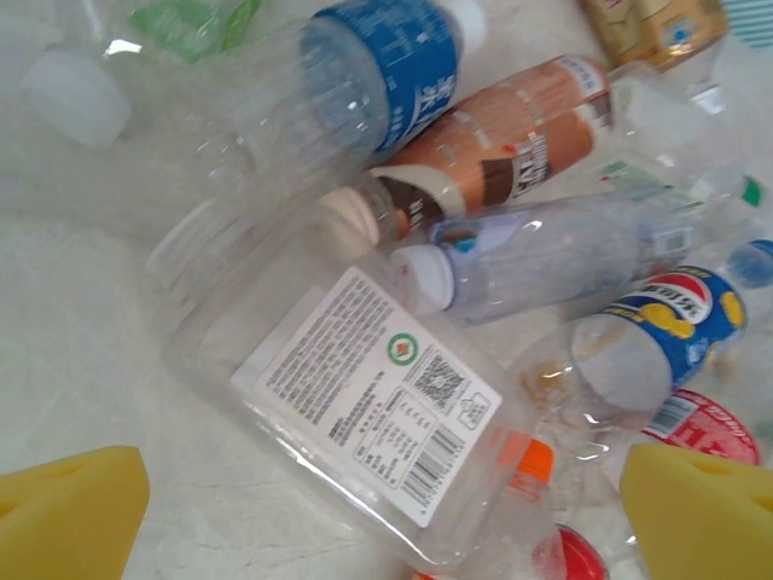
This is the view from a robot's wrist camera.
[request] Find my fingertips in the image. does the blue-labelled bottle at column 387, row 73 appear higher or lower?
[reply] Higher
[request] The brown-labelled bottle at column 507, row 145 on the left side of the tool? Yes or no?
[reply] No
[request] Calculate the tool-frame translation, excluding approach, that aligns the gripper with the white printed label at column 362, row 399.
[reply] Left 0.7 centimetres; down 4.1 centimetres
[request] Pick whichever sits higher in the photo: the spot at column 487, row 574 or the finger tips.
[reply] The finger tips
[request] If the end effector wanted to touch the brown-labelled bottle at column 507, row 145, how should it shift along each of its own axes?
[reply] Right 5.9 centimetres; up 3.7 centimetres; forward 15.9 centimetres
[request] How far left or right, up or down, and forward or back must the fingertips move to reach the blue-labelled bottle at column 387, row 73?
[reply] Right 0.3 centimetres; up 6.8 centimetres; forward 14.3 centimetres
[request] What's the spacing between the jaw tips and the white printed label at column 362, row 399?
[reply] Approximately 8.4 centimetres
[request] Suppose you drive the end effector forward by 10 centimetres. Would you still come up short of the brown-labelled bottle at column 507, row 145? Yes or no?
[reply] Yes
